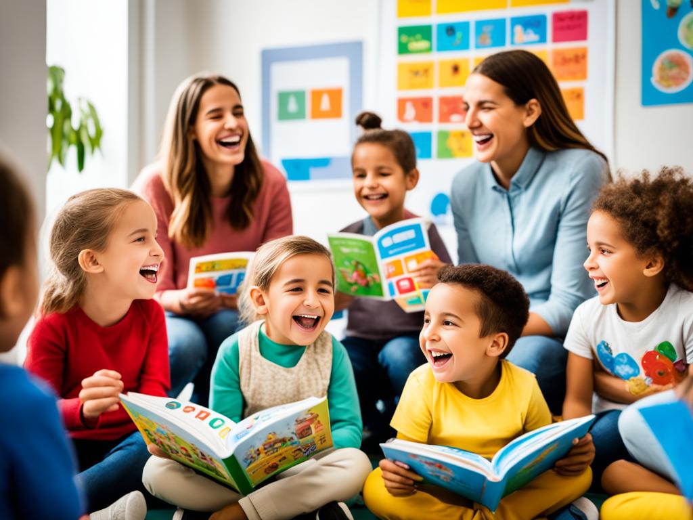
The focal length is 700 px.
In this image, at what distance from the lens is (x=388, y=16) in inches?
115

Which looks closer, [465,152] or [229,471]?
[229,471]

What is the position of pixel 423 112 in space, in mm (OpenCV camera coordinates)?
(324, -617, 2908)

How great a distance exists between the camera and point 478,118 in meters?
1.96

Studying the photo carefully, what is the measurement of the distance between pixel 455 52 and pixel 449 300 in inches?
67.2

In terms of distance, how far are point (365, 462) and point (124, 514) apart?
468mm

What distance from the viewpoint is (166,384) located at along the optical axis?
1.61m

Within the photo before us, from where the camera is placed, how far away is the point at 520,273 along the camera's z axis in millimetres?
1995

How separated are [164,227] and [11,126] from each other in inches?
19.4

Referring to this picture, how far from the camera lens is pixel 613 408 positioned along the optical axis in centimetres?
160

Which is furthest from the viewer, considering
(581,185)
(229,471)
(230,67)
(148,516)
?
(230,67)

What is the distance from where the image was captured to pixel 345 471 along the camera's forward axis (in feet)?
4.47

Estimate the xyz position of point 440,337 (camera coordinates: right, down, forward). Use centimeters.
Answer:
(19, 16, 143)

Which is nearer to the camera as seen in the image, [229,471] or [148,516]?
[229,471]

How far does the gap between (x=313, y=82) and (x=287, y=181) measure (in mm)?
447

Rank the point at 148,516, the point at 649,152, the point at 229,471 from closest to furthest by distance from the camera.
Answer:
the point at 229,471, the point at 148,516, the point at 649,152

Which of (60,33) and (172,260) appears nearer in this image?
(172,260)

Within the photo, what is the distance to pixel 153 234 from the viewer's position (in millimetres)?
1566

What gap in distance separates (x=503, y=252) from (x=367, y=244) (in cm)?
42

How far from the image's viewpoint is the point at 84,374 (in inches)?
59.1

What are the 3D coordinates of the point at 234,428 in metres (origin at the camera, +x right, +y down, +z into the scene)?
(-0.20, 0.30, 1.24)

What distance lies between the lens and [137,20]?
289cm

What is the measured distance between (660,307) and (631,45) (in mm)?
1461
